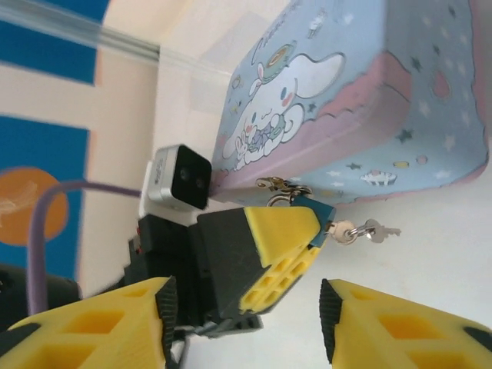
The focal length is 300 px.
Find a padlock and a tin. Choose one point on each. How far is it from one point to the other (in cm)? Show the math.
Padlock: pixel (317, 209), depth ≈ 17.1 cm
Tin: pixel (369, 101), depth ≈ 11.5 cm
Difference in the image plane ≈ 4.7 cm
Depth difference = 17.1 − 11.5 = 5.6 cm
Distance = √(difference in the image plane² + depth difference²) = √(4.7² + 5.6²) = 7.3 cm
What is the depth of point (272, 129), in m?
0.176
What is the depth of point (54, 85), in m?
0.674
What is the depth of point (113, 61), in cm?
75.2
